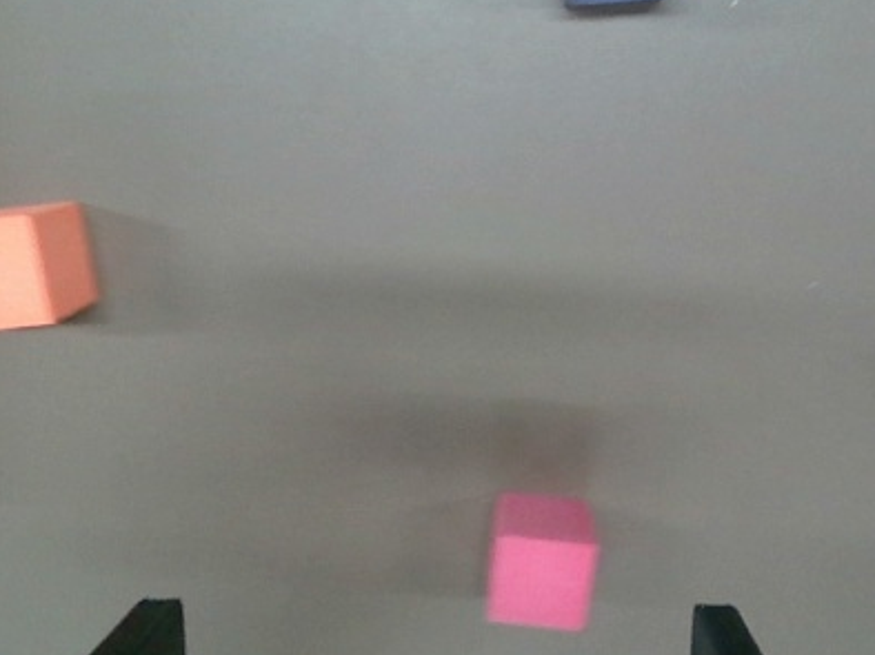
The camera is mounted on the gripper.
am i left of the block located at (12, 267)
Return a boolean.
false
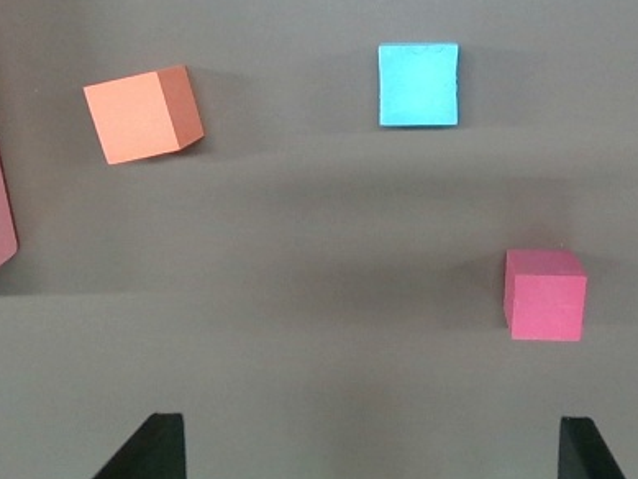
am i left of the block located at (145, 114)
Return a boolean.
false
